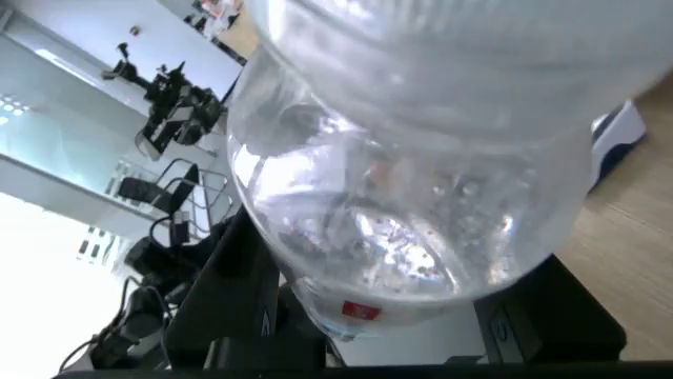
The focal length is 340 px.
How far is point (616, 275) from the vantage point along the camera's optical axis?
14.79 inches

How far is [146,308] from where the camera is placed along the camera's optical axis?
22.72 inches

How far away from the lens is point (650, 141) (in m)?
0.414

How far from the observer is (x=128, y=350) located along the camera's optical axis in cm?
59.0

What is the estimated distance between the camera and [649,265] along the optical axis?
0.360m

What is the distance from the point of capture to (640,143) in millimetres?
420

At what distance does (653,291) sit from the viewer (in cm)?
34.8

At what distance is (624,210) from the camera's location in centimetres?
39.9

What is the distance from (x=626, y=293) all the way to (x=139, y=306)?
68.1 cm

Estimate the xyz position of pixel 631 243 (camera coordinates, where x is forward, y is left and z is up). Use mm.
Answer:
(379, -326, -65)

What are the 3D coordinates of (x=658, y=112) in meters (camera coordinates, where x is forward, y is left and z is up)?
(0.424, -0.396, 0.090)

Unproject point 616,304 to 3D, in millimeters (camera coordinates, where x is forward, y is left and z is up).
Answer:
(364, -297, -127)

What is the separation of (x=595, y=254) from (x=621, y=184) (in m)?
0.092

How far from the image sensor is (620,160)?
0.423 m

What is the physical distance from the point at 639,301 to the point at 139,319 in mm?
689
